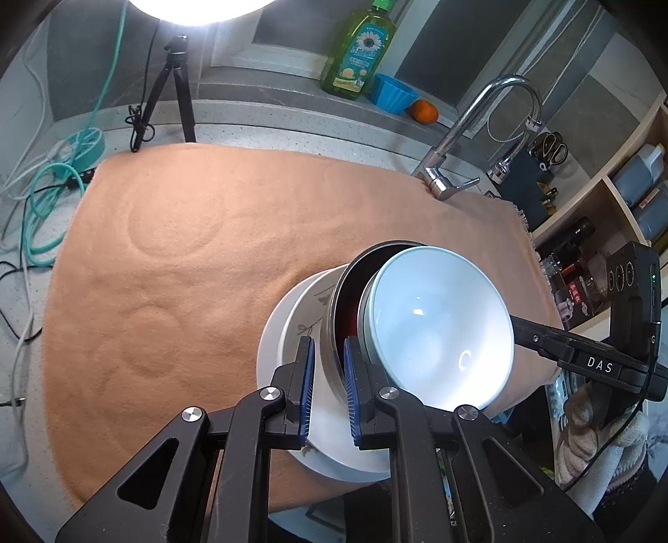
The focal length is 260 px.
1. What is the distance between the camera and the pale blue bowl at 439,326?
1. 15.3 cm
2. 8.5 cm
1.
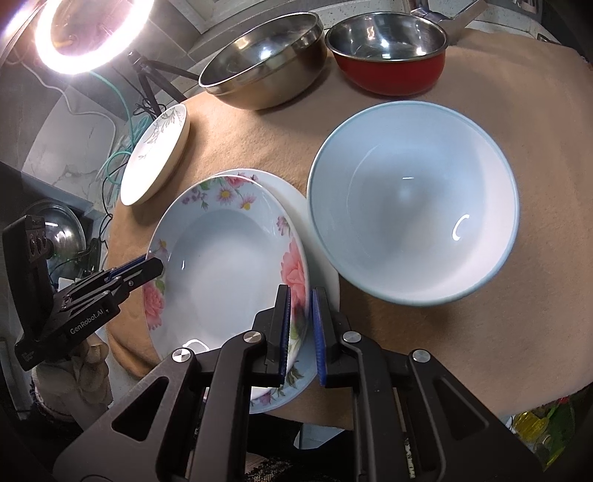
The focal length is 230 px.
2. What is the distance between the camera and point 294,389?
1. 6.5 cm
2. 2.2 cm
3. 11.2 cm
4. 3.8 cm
3.
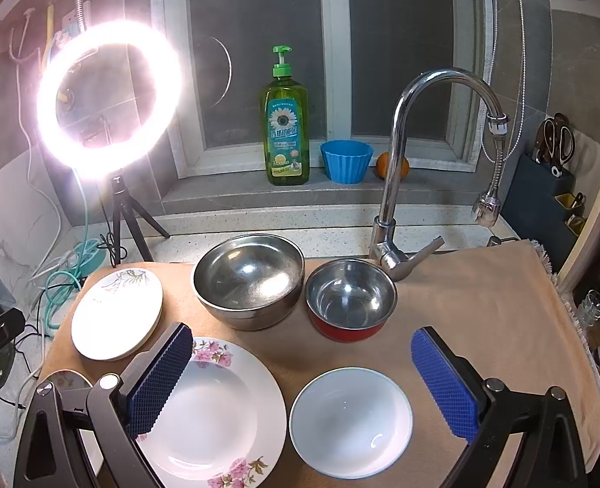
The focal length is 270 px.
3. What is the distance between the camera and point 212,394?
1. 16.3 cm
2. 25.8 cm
2.
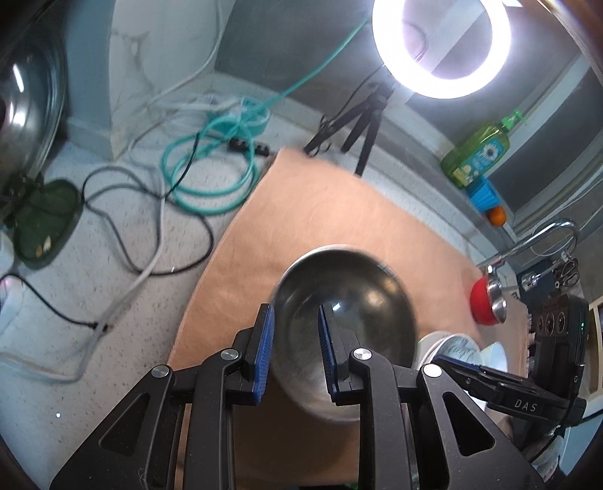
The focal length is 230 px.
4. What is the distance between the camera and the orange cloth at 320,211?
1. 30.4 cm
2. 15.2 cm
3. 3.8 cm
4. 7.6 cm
1.
